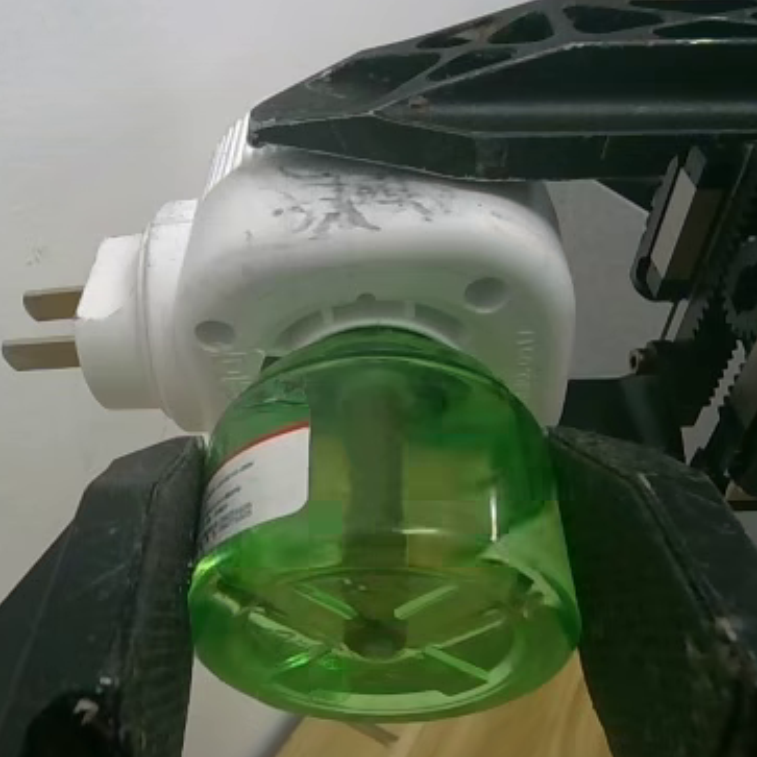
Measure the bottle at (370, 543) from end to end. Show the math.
Real span ~ 4.2 cm
Edges: (333, 336), (403, 719)
Apparent span = sqrt((403 - 333)**2 + (719 - 336)**2) = 389 px
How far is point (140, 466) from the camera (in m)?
0.086
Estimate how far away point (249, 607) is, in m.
0.080
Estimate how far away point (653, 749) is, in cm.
6.9
